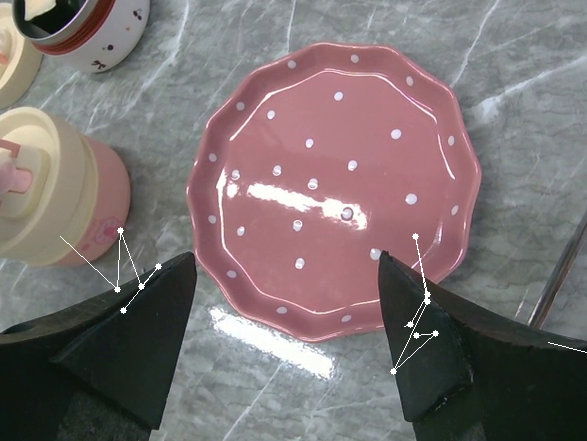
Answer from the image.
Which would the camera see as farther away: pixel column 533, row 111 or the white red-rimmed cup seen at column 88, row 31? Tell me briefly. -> My answer is the white red-rimmed cup seen at column 88, row 31.
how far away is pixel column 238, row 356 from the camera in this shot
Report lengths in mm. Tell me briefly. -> Depth: 268 millimeters.
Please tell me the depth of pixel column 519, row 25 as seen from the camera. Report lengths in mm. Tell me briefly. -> Depth: 229 millimeters.
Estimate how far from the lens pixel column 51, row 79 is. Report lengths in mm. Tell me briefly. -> The camera is 392 millimeters from pixel column 51, row 79.
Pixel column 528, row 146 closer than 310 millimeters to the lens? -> yes
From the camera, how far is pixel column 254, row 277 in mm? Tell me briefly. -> The camera is 262 millimeters from pixel column 254, row 277.
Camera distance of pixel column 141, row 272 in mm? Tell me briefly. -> It's about 311 millimeters away.
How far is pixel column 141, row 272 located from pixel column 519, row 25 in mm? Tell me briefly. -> Around 328 millimeters, point to point.
